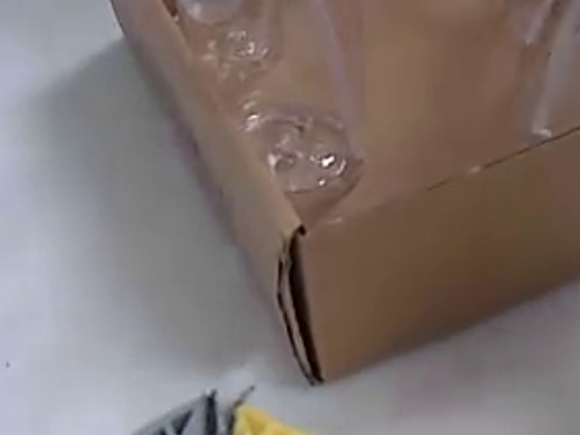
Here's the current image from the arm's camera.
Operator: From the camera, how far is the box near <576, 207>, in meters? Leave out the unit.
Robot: 0.248
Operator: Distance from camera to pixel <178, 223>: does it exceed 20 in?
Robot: no
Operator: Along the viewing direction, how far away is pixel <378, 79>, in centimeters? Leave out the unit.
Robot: 35.3
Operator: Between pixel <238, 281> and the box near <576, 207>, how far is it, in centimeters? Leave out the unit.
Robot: 9.8
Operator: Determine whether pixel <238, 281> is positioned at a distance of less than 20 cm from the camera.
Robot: no
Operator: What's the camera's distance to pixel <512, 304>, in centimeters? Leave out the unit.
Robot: 26.4
